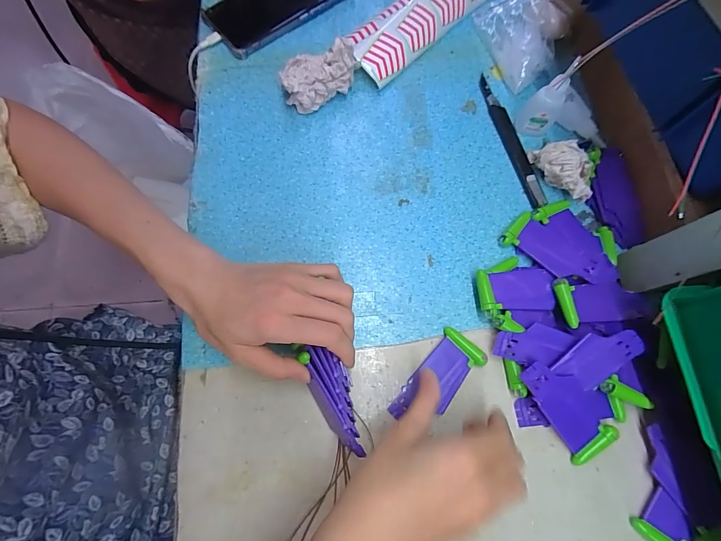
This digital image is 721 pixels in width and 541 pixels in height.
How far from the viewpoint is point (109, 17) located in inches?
19.83

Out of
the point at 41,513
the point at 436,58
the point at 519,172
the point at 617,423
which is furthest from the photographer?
the point at 436,58

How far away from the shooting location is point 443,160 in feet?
1.241

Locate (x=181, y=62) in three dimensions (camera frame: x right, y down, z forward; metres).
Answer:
(-0.272, -0.315, 0.554)

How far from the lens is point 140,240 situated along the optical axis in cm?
27.6

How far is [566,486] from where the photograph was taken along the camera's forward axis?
11.72 inches

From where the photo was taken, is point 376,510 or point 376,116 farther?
point 376,116

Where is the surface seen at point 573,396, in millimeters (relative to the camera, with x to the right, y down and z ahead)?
(175, 103, 299)

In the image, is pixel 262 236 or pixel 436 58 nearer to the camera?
pixel 262 236

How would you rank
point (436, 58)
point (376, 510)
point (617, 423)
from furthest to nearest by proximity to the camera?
point (436, 58) → point (617, 423) → point (376, 510)

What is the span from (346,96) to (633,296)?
345mm

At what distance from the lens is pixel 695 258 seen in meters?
0.278

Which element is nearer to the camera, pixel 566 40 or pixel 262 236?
pixel 262 236

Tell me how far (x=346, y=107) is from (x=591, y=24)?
0.270 metres

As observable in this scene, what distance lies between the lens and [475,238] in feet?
1.171

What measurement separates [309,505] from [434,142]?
35.5cm

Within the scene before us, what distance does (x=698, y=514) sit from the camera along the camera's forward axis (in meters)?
0.280

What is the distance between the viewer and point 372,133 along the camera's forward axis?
1.264 ft

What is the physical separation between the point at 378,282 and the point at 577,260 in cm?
18.1

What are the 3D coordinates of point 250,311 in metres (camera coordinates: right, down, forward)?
(-0.077, 0.028, 0.255)

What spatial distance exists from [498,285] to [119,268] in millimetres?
1045

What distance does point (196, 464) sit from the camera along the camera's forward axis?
289 millimetres

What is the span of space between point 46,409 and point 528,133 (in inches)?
20.49
